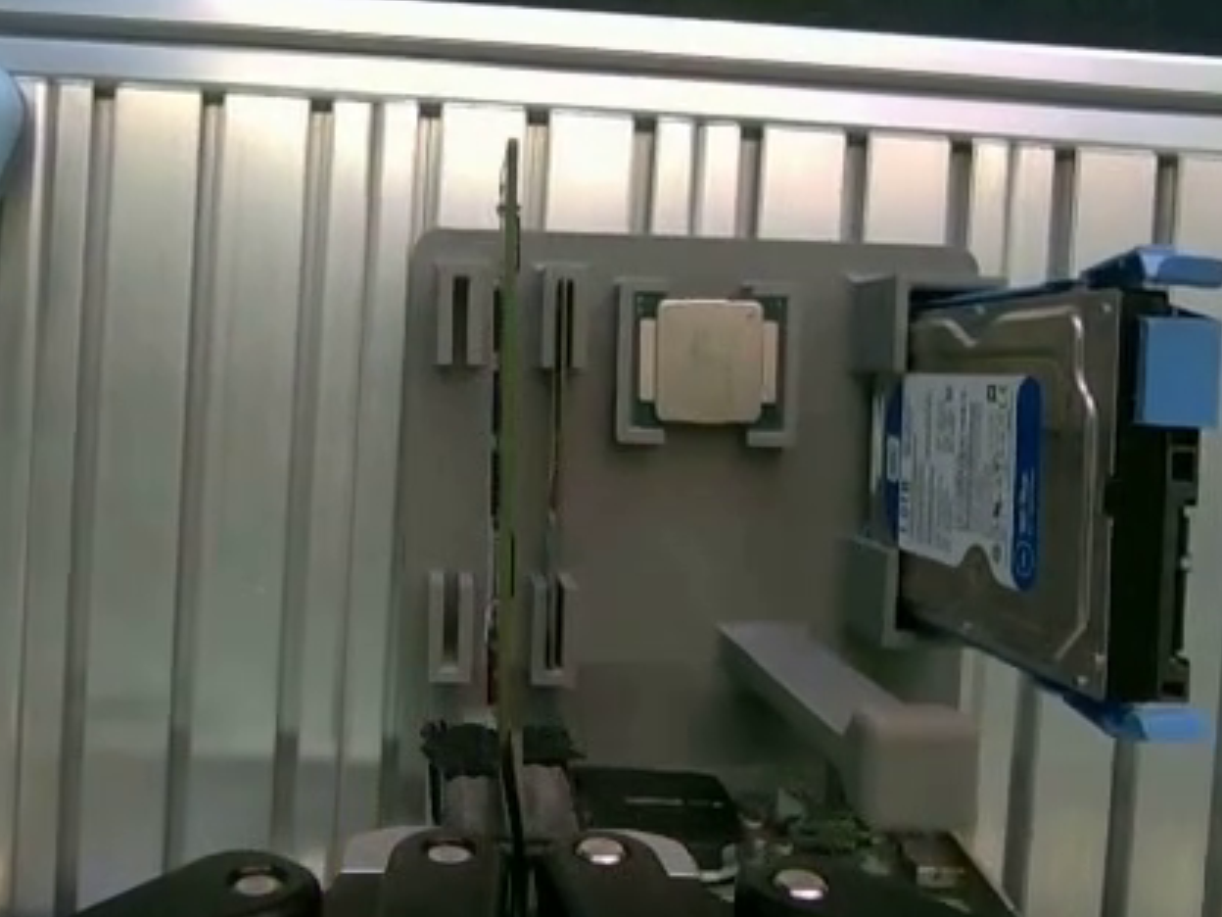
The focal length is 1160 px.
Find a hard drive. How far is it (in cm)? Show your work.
Location: (1050, 407)
Opposite edges: (1022, 668), (1062, 285)
Size in pixels = √((1062 - 1022)² + (668 - 285)²) = 385 px
Real size ≈ 10.3 cm
Distance from the camera = focal length · real size / size in pixels = 1160 · 10.3 / 385 = 31.0 cm
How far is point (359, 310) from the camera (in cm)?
42.7
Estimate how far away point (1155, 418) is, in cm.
27.3
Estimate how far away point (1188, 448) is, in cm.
27.8
